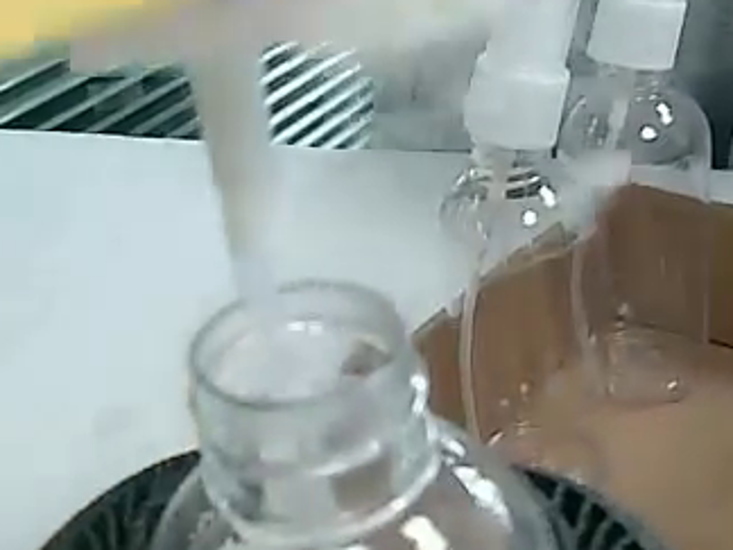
the point at 121,336 compared to the point at 559,188, nearer: The point at 559,188
range delta the point at 650,442 minus the point at 304,539: 0.220 meters
the point at 523,320 distance from lens: 0.311 meters
the point at 541,338–the point at 304,539 distance: 0.233 meters
shallower of the point at 464,225 and the point at 541,338: The point at 464,225
